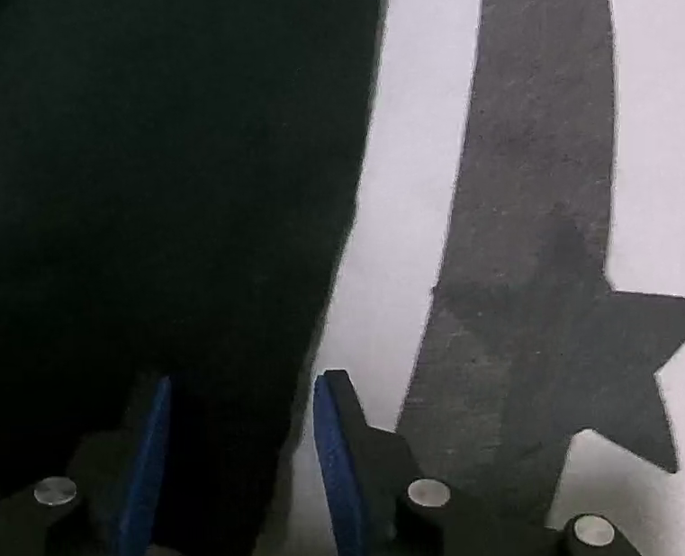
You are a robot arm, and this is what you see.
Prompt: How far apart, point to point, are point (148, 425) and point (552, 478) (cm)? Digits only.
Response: 8.3

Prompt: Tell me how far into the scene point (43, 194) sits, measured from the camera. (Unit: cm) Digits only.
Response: 13.9

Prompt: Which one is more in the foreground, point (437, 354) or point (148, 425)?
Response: point (148, 425)

